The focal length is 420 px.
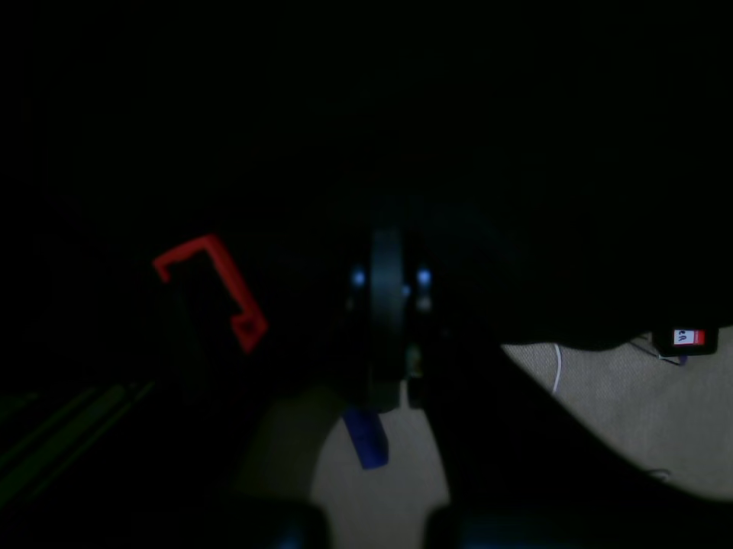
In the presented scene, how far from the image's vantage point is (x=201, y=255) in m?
0.158

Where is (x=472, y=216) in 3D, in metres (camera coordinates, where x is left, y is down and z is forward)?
(-0.036, -0.020, 0.141)

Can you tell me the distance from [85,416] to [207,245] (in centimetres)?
41.8

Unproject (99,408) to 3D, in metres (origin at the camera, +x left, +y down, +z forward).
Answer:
(0.299, 0.150, 0.470)

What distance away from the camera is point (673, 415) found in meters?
0.991

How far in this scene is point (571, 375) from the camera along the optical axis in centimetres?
102.3

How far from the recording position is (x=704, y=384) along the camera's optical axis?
950mm

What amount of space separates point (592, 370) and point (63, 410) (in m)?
1.049

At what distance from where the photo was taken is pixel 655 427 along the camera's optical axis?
1.012 m

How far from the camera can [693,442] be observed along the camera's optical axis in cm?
99.2

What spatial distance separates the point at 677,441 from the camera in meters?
1.004

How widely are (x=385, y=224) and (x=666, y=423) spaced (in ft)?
3.931

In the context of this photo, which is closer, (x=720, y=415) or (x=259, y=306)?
(x=259, y=306)

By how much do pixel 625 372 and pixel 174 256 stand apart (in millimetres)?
1116

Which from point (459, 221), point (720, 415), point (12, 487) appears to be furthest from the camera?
point (720, 415)

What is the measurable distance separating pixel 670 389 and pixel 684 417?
88 millimetres

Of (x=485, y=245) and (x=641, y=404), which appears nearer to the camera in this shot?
(x=485, y=245)

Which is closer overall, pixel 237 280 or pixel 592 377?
pixel 237 280

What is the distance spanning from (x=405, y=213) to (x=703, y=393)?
3.865 feet

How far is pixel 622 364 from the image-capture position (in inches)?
38.68

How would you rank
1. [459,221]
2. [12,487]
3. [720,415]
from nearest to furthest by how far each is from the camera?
[459,221] < [12,487] < [720,415]

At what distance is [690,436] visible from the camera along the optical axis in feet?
3.251

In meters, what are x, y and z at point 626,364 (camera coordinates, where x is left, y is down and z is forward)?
(-0.632, 0.219, 0.980)
